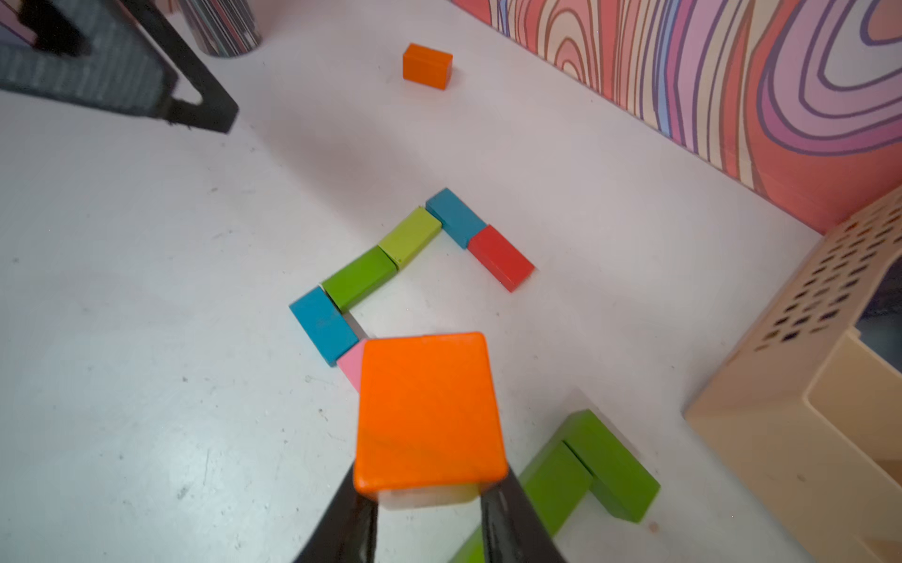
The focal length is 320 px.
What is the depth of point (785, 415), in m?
0.188
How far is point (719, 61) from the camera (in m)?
0.368
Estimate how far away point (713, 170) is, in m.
0.396
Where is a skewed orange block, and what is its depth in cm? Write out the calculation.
Position in the image: (430, 444)
Edges: (358, 425), (498, 416)
Size in the image = √((498 − 358)² + (425 − 416)²) = 140 px
Physical size ≈ 3.1 cm
Depth = focal length × physical size / size in the image = 320 × 3.1 / 140 = 7.1 cm
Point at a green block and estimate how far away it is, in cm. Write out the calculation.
Position in the image: (371, 270)
Edges: (332, 299), (387, 256)
Size in the image = √((387 − 332)² + (299 − 256)²) = 70 px
Physical size ≈ 6.0 cm
Depth = focal length × physical size / size in the image = 320 × 6.0 / 70 = 27.4 cm
